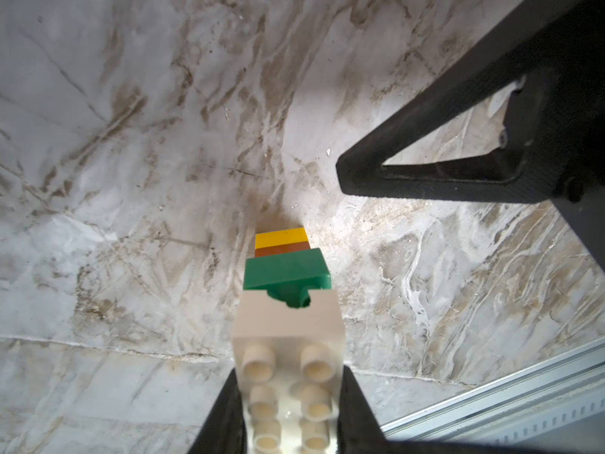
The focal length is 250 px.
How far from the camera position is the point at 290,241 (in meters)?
0.15

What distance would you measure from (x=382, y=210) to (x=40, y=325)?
24.6 cm

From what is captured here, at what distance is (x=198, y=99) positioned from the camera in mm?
131

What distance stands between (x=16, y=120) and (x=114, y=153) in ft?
0.15

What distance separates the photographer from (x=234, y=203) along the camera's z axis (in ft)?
0.51

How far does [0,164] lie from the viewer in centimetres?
12.9

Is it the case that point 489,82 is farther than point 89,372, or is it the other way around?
point 89,372

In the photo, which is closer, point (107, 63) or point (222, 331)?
point (107, 63)

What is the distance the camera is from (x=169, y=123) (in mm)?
133

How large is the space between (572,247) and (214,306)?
27.4 cm

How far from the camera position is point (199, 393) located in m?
0.21

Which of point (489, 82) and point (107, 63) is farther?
point (107, 63)

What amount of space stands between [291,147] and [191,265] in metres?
0.10

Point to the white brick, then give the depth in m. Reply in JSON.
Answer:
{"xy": [286, 338], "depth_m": 0.068}

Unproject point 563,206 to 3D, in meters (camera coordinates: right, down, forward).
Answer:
(0.095, -0.007, 0.097)

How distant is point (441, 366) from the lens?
239mm

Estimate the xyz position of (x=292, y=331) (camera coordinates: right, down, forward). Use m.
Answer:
(-0.003, 0.027, 0.069)

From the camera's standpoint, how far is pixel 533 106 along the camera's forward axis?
3.21 inches
